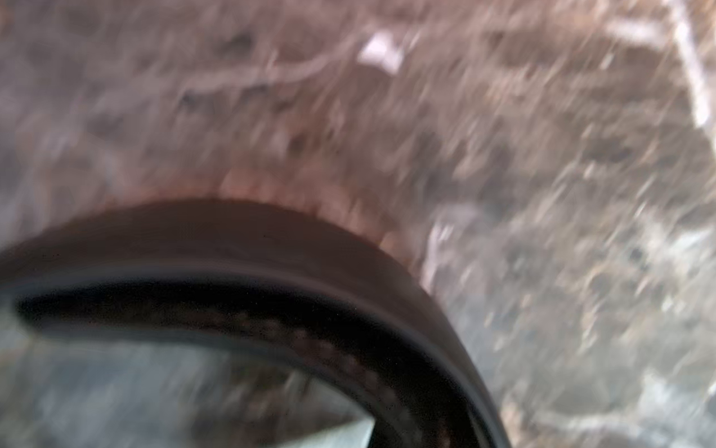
[request] Which is farther away in this picture, the surface at (4, 55) or the surface at (538, 293)?
[A] the surface at (4, 55)
[B] the surface at (538, 293)
[reply] [B] the surface at (538, 293)
[request] The surface at (711, 389) — depth?
[A] 39 cm
[B] 21 cm
[C] 12 cm
[D] 6 cm
[reply] [C] 12 cm
[request] From the camera, how far is the surface at (169, 364)?
[A] 9 cm
[B] 24 cm
[C] 15 cm
[D] 6 cm
[reply] [A] 9 cm
